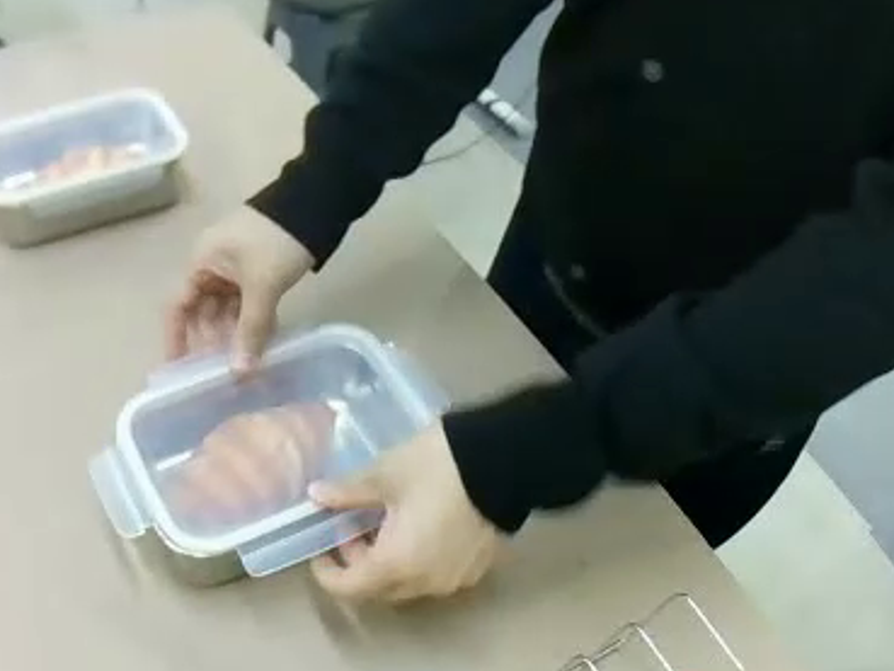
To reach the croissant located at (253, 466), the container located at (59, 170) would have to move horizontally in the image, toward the right.
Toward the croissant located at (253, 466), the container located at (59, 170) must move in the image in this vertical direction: down.
